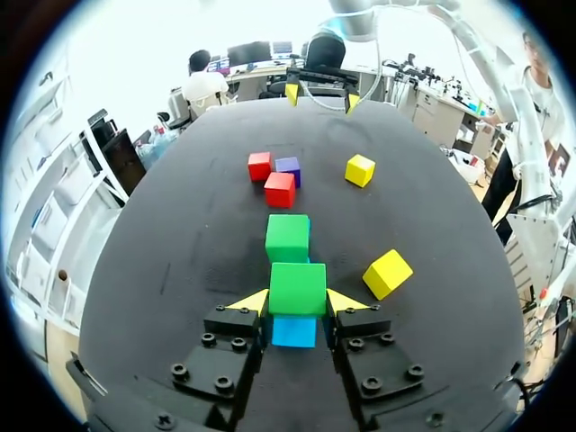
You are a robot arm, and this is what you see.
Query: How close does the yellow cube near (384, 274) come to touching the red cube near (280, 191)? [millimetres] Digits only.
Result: 116
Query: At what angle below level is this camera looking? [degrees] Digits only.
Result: 49
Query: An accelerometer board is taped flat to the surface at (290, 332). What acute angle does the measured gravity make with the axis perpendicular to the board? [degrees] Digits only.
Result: 4
